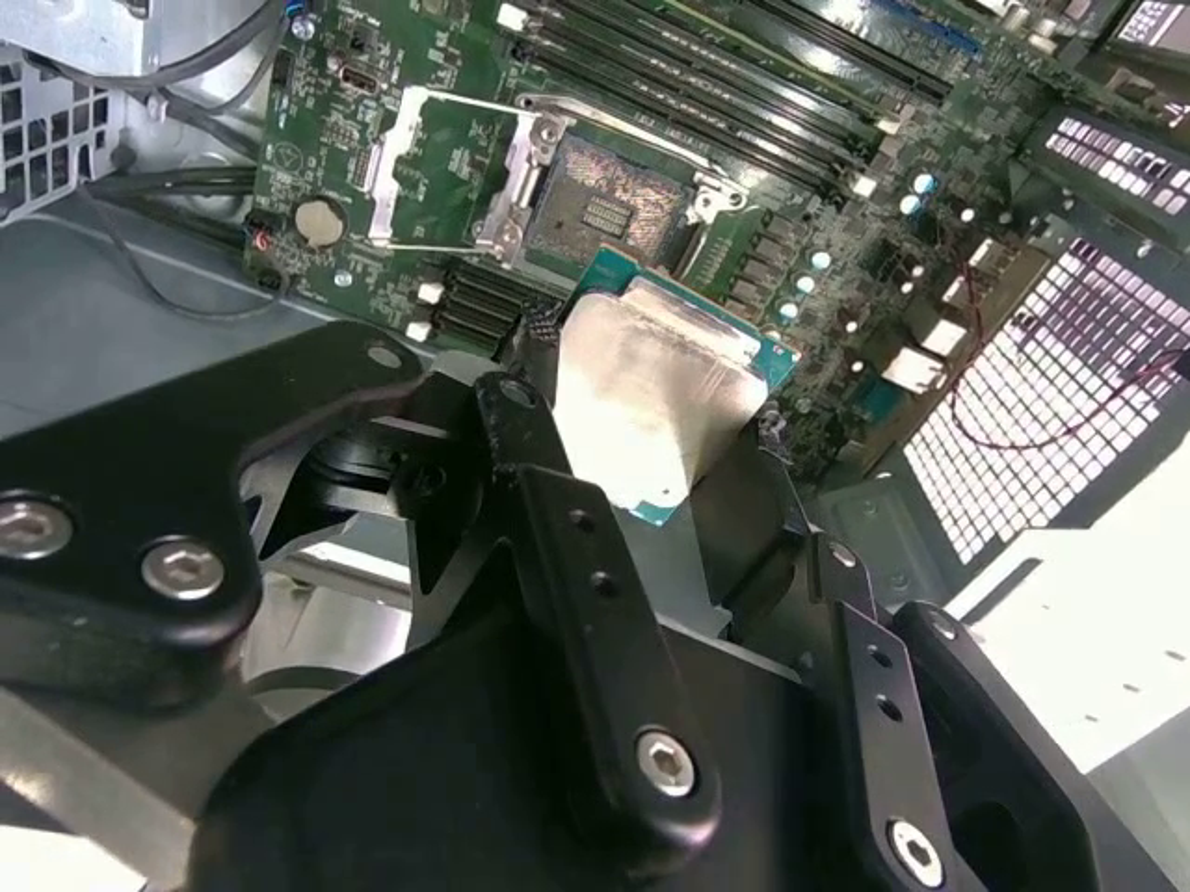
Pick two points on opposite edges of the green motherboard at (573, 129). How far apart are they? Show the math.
Real span ≈ 28.0 cm
Edge pixels: (309, 37), (962, 266)
Apparent span = √((962 - 309)² + (266 - 37)²) = 692 px
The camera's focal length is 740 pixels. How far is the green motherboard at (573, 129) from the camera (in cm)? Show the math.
Distance = focal length × real span / apparent span = 740 × 28.0 / 692 = 29.9 cm
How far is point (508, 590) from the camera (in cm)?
8.3
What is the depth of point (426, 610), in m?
0.10
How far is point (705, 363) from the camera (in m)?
0.14
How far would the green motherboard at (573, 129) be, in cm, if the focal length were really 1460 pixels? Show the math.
Distance = focal length × real span / apparent span = 1460 × 28.0 / 692 = 59.1 cm
